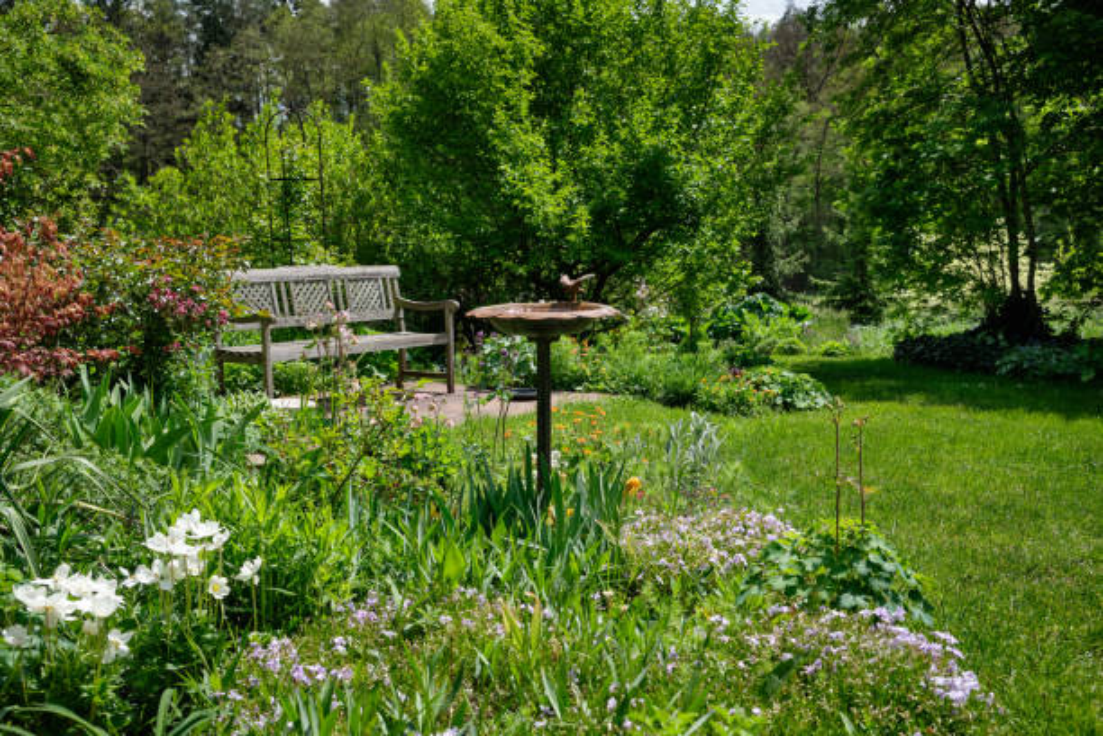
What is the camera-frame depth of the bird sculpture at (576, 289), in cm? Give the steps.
Edges: (559, 277), (594, 277)
Physical span parallel to the image plane ≈ 16.7 cm
Span in pixels = 594 − 559 = 35 px
Focal length ≈ 750 px
Depth = focal length × physical span / span in pixels = 750 × 16.7 / 35 = 357.9 cm
